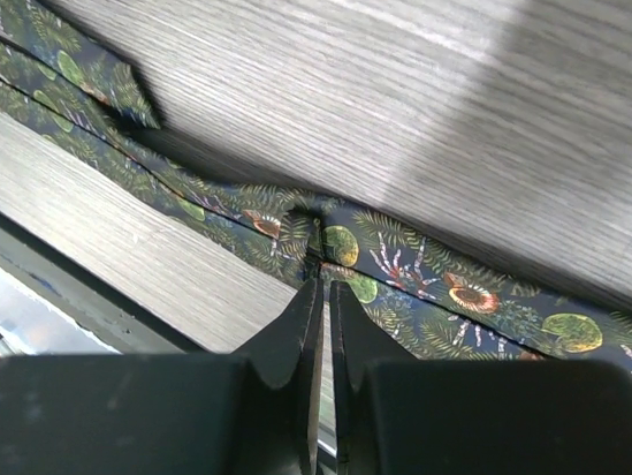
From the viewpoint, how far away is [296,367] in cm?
8.1

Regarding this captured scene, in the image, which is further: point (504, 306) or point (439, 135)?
point (504, 306)

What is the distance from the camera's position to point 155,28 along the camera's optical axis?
0.558 ft

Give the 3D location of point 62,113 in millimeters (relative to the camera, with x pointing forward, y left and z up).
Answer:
(239, 133, 65)

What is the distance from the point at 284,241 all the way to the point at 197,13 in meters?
0.090

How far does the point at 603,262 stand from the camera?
0.131 m

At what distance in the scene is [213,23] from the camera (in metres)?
0.154

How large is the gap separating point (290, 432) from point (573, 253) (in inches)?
4.18

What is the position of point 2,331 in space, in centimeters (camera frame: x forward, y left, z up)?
(87.5, 59.5, -17.8)

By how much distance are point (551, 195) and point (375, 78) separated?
0.062 m

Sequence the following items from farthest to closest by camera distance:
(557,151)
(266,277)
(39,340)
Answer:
(39,340) > (266,277) > (557,151)

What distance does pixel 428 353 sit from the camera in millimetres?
197

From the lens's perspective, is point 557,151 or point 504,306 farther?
point 504,306

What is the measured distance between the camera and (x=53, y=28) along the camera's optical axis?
0.655 feet

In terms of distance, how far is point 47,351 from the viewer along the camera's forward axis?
2.436 ft

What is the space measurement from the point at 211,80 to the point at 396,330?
0.129m

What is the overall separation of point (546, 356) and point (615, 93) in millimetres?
100

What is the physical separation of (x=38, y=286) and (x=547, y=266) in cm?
52.0

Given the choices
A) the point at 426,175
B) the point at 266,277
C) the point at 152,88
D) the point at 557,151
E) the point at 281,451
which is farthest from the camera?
the point at 266,277

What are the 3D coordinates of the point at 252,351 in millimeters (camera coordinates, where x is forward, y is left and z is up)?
(86, 12, -22)

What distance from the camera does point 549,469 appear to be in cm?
3.0

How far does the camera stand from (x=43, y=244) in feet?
1.367

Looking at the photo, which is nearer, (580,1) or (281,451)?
(281,451)
